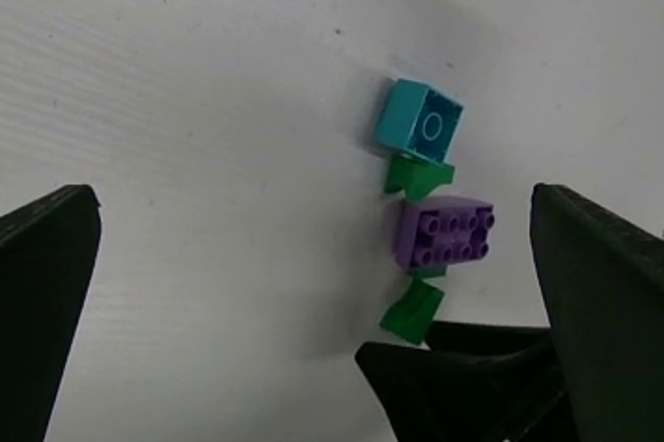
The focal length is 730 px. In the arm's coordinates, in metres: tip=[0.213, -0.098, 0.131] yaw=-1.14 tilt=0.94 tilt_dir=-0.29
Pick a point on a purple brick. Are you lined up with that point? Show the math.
Purple brick: pixel (441, 230)
Spot straight below the gripper: (63, 104)
Error right in the image ≈ 0.178 m
Error up in the image ≈ -0.089 m
Image right, in the arm's axes = (cos(yaw), sin(yaw)) = (cos(-1.14), sin(-1.14)) = (0.418, -0.909)
Image up, in the arm's axes = (-sin(yaw), cos(yaw)) = (0.909, 0.418)
Move = error right × image right + error up × image up = 0.178 × (0.418, -0.909) + (-0.089) × (0.909, 0.418) = (-0.006, -0.199) m
Goal = tip + move = (0.213, -0.098) + (-0.006, -0.199) = (0.207, -0.297) m
Length of the move = √((-0.006)² + (-0.199)²) = 0.199 m
Lined up (within 0.02 m)? 0.199 ≥ 0.02, so no
